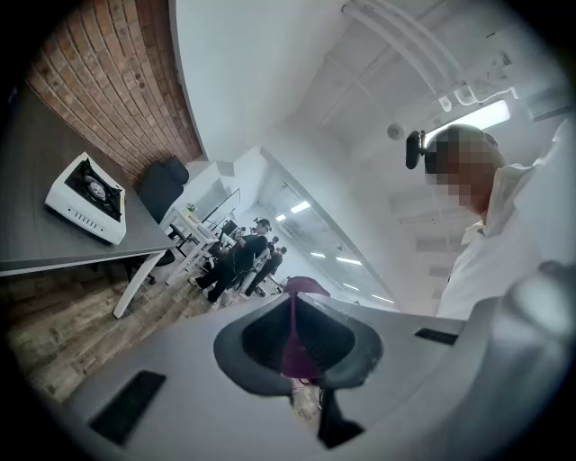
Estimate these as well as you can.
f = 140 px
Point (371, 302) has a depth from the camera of 4.25m.
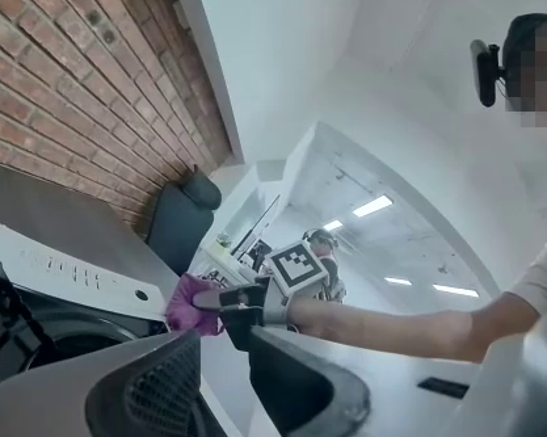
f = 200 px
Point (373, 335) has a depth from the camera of 0.22m.
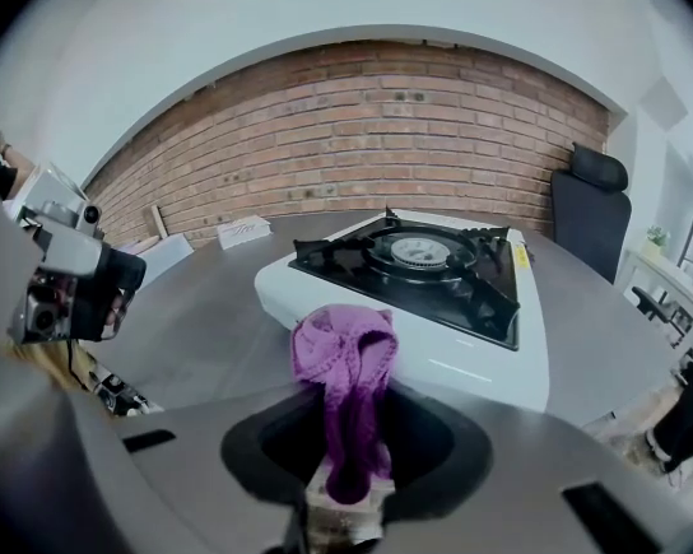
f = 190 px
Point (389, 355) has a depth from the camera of 0.08m.
